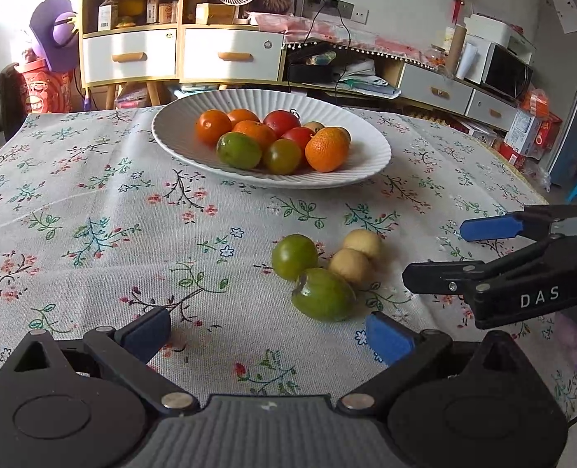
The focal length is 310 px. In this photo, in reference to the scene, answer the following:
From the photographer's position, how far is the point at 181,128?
251 millimetres

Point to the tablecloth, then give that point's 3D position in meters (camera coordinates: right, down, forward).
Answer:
(72,215), at (-0.161, -0.015, 0.188)

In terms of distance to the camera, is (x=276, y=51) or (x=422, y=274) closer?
(x=422, y=274)

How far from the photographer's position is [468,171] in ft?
1.204

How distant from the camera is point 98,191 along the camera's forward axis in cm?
21.5

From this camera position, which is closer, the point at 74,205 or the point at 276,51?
the point at 74,205

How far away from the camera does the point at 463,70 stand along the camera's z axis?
3.965 ft

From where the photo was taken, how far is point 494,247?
241 mm

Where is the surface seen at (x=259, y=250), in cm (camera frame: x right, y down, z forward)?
(-1.9, 1.1, 19.7)

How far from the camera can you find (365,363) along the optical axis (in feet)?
0.484

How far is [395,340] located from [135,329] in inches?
3.82

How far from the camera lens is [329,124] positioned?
12.39 inches

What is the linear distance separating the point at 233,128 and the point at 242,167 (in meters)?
0.045

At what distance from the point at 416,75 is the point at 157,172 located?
1.339 m

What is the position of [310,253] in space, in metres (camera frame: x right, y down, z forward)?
(0.012, 0.011, 0.175)

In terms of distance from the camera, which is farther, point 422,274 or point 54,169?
point 54,169

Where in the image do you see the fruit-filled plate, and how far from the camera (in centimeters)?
[372,157], 25.0 centimeters

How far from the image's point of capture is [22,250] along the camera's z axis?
0.155m

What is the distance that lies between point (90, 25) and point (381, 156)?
1.183 meters
